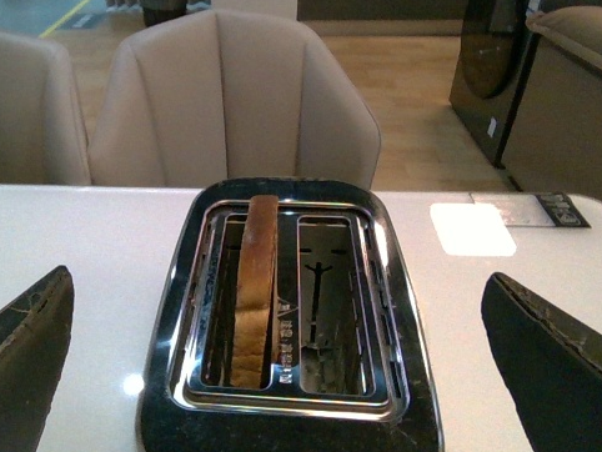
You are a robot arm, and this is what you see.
| the bread at pixel (255, 289) - width (cm) | 2.1 |
| deeper object, the silver toaster at pixel (289, 420) vs the bread at pixel (255, 289) | bread |
